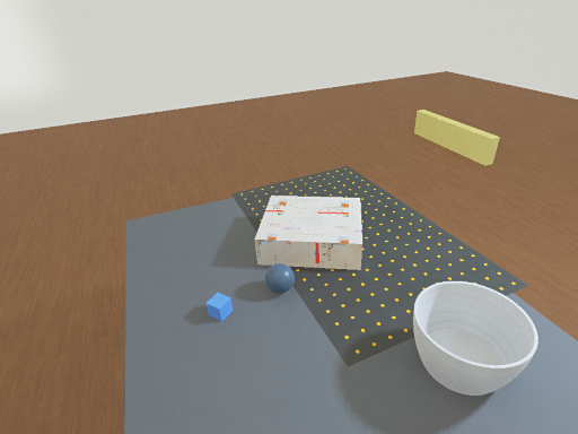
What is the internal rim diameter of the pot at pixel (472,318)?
15 centimetres

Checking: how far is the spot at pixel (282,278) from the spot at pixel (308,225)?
15 centimetres

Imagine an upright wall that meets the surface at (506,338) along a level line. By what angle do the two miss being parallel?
16 degrees

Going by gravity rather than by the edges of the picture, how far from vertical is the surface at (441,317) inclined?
18 degrees

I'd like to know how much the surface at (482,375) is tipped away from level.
84 degrees

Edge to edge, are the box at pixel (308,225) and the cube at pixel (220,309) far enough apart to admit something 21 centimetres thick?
nope

